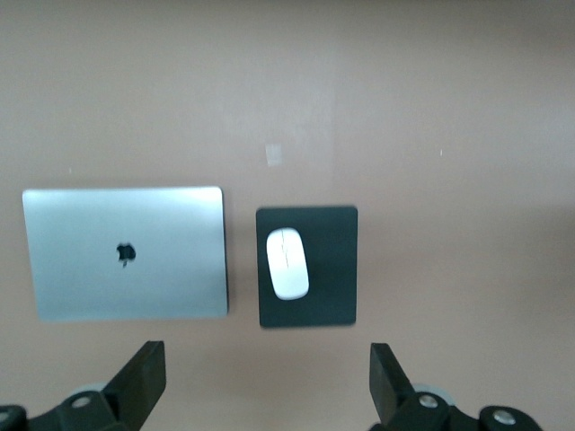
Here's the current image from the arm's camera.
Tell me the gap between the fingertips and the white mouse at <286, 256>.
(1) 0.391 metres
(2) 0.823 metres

1

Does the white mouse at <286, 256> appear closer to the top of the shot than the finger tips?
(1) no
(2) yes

2

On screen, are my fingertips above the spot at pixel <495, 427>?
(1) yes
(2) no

1

